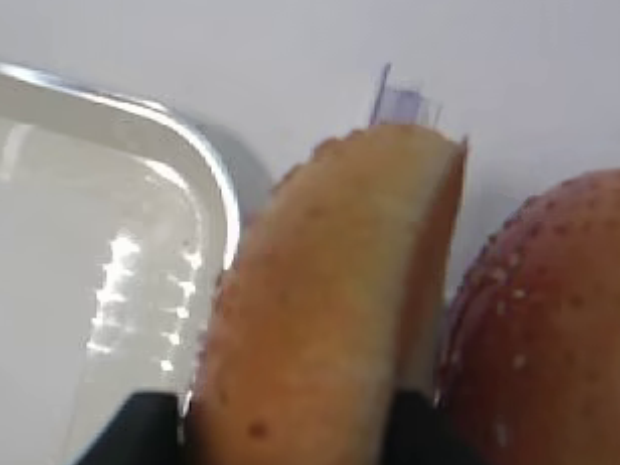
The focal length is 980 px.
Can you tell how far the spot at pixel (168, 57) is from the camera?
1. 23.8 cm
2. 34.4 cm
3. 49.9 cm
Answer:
1
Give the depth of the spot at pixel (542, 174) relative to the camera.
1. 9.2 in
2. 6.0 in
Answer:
1
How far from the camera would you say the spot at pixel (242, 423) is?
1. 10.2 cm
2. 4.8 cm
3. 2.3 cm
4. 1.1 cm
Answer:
1
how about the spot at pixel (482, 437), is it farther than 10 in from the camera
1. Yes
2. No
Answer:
2
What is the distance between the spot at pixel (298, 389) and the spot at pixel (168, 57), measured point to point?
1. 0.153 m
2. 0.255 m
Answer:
1
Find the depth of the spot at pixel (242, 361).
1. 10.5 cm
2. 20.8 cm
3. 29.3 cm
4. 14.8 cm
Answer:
1
